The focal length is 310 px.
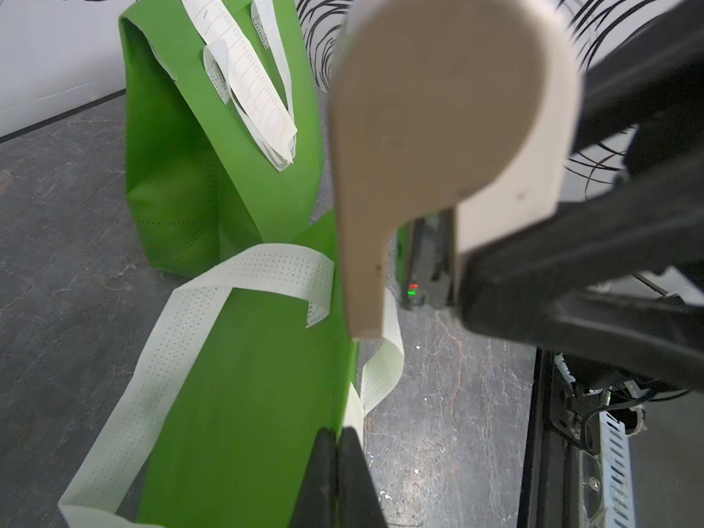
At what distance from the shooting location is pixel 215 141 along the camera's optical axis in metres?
0.206

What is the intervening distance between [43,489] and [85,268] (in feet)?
0.605

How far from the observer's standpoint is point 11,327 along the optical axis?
25.9 cm

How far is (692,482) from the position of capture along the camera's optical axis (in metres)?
0.419

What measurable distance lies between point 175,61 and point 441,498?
40.4 centimetres

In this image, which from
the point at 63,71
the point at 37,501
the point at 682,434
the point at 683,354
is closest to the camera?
the point at 683,354

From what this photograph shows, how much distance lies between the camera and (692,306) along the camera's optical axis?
0.070m

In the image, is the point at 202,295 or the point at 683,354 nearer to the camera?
the point at 683,354

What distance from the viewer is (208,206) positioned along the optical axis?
0.938ft

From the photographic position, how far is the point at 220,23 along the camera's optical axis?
0.245 metres

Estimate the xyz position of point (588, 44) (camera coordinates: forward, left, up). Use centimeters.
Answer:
(47.9, -34.5, 30.1)

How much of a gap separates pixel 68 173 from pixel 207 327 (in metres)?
0.357

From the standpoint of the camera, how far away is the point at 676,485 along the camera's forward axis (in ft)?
1.340

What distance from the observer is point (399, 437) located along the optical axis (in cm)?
32.6

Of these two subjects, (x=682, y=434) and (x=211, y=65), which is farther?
(x=682, y=434)

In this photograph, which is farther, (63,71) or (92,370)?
(63,71)

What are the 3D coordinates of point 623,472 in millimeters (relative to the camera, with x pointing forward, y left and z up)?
(390, -328, -237)

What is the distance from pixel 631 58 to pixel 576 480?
45.0cm

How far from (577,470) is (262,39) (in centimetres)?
55.7

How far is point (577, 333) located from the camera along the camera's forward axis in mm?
62

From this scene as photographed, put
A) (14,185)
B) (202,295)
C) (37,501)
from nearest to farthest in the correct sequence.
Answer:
1. (202,295)
2. (37,501)
3. (14,185)

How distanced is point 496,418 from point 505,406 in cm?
2.2

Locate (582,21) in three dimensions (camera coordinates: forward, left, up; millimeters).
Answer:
(468, -328, 325)
